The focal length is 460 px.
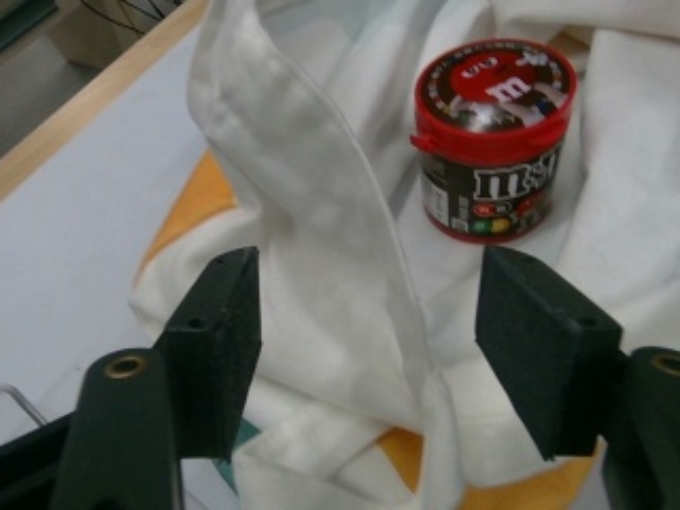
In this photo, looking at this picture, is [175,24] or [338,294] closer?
[338,294]

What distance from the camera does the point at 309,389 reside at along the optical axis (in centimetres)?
15.8

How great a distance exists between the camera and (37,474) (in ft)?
0.199

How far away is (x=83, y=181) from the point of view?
33.3 centimetres

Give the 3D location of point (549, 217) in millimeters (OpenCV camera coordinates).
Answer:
(104, -19, 233)

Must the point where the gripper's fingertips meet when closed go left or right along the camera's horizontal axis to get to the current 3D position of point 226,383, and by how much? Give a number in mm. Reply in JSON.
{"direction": "left", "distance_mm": 24}

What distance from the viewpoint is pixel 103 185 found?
0.325m

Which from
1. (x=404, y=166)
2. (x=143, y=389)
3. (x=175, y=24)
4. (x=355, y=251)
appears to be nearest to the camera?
(x=143, y=389)

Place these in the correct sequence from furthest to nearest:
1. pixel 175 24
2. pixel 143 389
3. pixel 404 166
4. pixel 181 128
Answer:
pixel 175 24, pixel 181 128, pixel 404 166, pixel 143 389

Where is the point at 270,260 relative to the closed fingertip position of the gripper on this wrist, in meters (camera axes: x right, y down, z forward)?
(-0.032, -0.005, 0.059)

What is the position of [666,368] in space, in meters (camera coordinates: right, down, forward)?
(0.046, 0.016, 0.067)

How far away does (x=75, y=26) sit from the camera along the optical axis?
1.549 m

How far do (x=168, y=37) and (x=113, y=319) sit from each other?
34.7cm

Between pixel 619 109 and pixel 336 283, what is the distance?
151mm

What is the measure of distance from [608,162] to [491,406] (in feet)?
0.357

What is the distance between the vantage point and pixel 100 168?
0.338 m

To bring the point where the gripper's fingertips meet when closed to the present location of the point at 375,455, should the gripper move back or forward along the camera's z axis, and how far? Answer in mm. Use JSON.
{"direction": "forward", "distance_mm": 41}

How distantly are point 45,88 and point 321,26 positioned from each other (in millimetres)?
1875

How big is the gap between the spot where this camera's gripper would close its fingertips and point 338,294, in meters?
0.048

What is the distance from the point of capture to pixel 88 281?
276 millimetres

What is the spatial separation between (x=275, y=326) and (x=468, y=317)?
82mm

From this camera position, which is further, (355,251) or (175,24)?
(175,24)

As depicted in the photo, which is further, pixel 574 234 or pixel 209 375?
pixel 574 234

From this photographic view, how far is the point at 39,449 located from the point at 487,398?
0.135m

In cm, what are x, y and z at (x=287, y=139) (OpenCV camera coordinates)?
(-1.5, -3.4, 13.3)

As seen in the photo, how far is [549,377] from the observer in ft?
0.253

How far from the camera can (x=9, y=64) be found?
185.8cm
